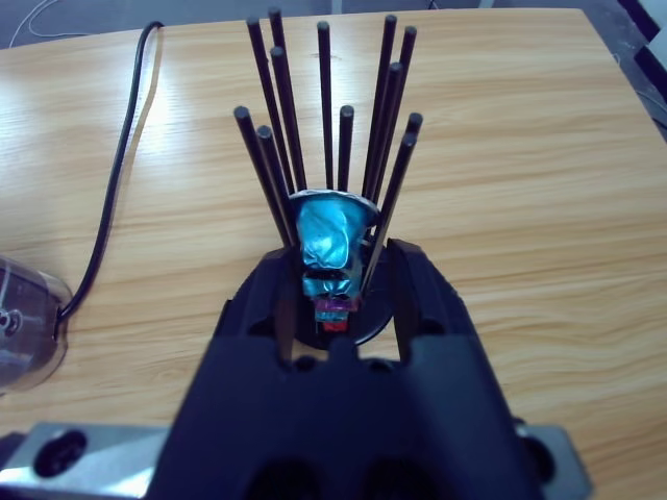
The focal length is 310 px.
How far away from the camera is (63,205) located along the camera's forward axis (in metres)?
0.283

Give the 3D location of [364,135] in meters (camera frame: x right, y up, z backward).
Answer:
(0.023, 0.133, -0.321)

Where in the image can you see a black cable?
[122, 152]

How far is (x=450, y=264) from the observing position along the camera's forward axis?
277mm

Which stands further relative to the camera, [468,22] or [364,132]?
[468,22]

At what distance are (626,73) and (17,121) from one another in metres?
2.374

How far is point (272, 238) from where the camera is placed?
0.280 m

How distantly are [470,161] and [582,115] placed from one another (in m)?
0.154

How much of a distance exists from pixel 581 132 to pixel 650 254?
14.6 cm

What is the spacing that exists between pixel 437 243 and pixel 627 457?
22.0 cm

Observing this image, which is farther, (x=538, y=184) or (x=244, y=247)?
(x=538, y=184)

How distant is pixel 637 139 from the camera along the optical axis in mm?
333

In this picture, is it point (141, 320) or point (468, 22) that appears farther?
point (468, 22)

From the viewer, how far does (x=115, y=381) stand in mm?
234

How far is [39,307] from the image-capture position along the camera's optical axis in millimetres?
220

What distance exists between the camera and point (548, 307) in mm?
266

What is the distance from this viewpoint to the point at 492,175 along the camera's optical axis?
1.018ft

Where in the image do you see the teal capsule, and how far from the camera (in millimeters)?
(331, 240), 102 millimeters

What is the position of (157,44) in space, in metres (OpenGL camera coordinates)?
(-0.218, 0.261, -0.361)
